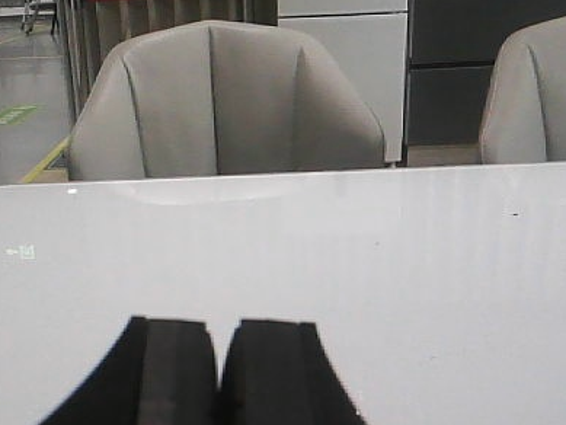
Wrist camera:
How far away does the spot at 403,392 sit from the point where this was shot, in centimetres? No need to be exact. 46 cm
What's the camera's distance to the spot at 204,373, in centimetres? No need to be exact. 10 cm
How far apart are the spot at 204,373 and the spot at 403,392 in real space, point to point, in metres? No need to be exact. 0.38 m
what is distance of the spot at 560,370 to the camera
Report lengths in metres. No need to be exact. 0.49 m
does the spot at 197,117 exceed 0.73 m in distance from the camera Yes
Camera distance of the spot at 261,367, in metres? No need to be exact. 0.10 m
